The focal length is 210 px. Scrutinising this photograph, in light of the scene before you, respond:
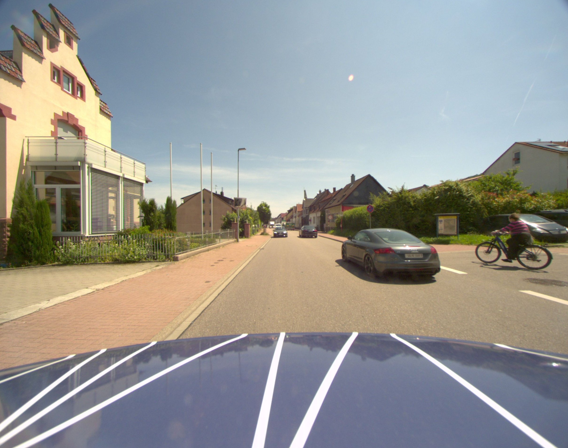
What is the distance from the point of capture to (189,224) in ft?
166

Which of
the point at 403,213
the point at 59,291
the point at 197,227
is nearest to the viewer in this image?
the point at 59,291

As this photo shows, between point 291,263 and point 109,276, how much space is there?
251 inches

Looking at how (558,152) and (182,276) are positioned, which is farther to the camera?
(558,152)

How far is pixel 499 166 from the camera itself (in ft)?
123

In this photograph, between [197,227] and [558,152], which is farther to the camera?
[197,227]

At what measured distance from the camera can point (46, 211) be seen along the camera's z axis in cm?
885

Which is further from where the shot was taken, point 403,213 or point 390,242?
point 403,213

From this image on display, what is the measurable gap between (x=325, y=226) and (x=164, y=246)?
3883cm

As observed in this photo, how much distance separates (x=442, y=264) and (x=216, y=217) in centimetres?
5007

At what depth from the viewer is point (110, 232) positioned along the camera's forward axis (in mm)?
13359

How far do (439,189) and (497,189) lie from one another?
9675mm

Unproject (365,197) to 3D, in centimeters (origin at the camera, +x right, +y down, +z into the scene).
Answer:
(1326, -429, 3499)

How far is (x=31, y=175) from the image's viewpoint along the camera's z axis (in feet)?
32.2

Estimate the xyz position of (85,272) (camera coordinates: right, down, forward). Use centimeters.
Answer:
(-714, 176, 771)

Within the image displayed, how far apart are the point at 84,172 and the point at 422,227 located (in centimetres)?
2018

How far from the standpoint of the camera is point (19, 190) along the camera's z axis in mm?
8821

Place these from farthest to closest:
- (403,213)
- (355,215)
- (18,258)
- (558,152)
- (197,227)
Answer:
(197,227)
(558,152)
(355,215)
(403,213)
(18,258)

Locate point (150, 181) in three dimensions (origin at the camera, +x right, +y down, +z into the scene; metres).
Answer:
(-11.91, -3.80, 19.27)

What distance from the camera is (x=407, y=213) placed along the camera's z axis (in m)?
15.6

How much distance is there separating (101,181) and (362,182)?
107 feet

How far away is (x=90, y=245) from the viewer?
8.75 m

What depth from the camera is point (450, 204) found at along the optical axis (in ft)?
47.8
